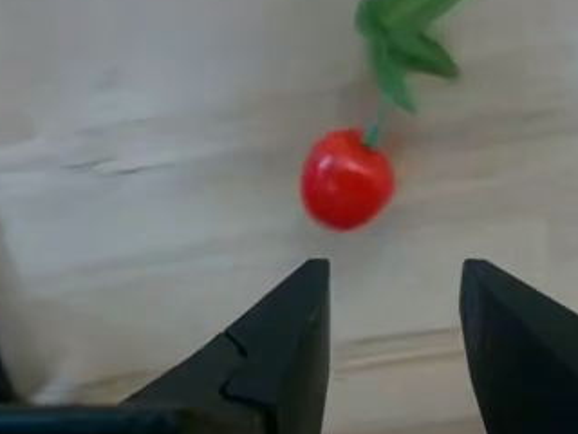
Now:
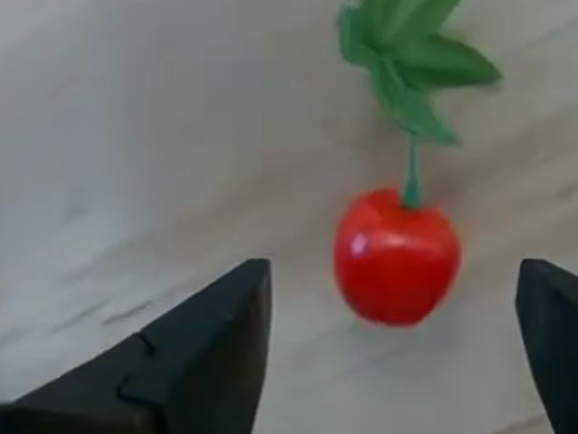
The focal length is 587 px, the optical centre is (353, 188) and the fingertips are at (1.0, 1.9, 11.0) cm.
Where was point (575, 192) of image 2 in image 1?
[484, 176]
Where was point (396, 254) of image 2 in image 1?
[351, 177]
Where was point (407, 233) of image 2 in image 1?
[362, 165]
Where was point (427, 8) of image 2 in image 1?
[420, 11]
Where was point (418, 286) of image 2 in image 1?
[359, 205]
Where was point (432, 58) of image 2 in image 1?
[415, 48]
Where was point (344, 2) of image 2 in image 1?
out of view
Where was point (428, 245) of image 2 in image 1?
[375, 177]
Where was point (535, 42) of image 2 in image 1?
[491, 57]
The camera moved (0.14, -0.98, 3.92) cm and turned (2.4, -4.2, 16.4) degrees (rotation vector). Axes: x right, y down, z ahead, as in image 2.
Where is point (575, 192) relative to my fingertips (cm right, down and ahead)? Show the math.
Same point in image 1: (484, 176)
Lens distortion: small
With the camera's turn undone = (484, 176) rotated by (-2.4, 4.2, -16.4) degrees = (524, 157)
Parallax in x = 524 - 575 = -51 px
Pixels from centre = 524 - 353 = 171 px
Depth = (focal length * move right - pixels from centre * move ahead) / parallax = (587 * 0.14 - 171 * 3.92) / (-51) = (82.18 - 670.32) / (-51) = -588.14 / (-51) = 11.5 cm
Right of the camera = (x - centre x) * depth / focal length = (575 - 353) * 11.5 / 587 = 4.3 cm
Down from the camera = (y - centre y) * depth / focal length = (192 - 188) * 11.5 / 587 = 0.1 cm
From the fingertips = (right, down, depth) - fingertips = (4.3, 0.1, 11.5) - (1.0, 1.9, 11.0) = (3.3, -1.8, 0.5) cm
Between the fingers? maybe
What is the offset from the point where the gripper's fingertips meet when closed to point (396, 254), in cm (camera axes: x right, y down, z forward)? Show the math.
Same point in image 1: (351, 177)
Lens distortion: small
With the camera's turn undone = (351, 177) rotated by (-2.4, 4.2, -16.4) degrees = (394, 196)
Parallax in y = 196 - 254 = -58 px
Pixels from centre = 196 - 188 = 8 px
Depth = (focal length * move down - pixels from centre * move ahead) / parallax = (587 * (-0.98) - 8 * 3.92) / (-58) = (-575.26 - 31.36) / (-58) = -606.62 / (-58) = 10.5 cm
Right of the camera = (x - centre x) * depth / focal length = (396 - 353) * 10.5 / 587 = 0.8 cm
Down from the camera = (y - centre y) * depth / focal length = (254 - 188) * 10.5 / 587 = 1.2 cm
From the fingertips = (right, down, depth) - fingertips = (0.8, 1.2, 10.5) - (1.0, 1.9, 11.0) = (-0.2, -0.7, -0.5) cm
Between the fingers? yes
